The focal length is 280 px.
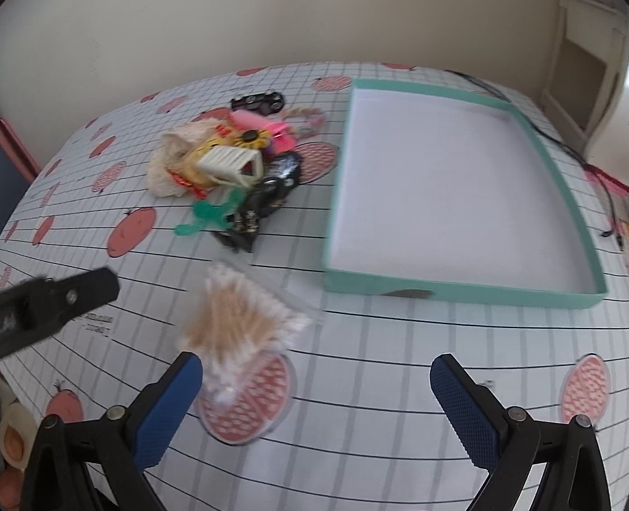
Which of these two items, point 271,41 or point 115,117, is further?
point 115,117

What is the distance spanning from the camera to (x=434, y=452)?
0.12 meters

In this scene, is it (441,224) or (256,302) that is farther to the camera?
(441,224)

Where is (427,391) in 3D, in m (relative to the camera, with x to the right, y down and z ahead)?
(0.071, 0.084, 0.146)

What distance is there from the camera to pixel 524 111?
12.62 inches

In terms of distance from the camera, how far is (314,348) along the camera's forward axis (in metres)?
0.17

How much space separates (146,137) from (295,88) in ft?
0.89

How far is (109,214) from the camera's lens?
0.939ft

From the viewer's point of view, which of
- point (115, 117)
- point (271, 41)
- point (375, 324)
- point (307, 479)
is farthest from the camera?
point (115, 117)

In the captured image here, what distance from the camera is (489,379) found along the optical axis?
0.464 ft

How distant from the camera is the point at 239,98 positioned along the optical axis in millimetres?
322

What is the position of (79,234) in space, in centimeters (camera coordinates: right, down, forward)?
(-32.7, -3.6, 28.0)

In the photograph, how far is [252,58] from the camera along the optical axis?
0.52 metres

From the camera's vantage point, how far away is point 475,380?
5.64 inches

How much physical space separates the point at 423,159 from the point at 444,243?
103 mm

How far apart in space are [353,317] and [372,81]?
31.5 cm

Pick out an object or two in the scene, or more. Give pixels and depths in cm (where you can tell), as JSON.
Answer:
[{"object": "black cable", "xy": [577, 155]}, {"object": "cream fluffy cloth", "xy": [167, 164], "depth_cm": 28.6}, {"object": "teal box", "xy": [465, 197], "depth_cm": 22.1}]

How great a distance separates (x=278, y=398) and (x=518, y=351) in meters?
0.17
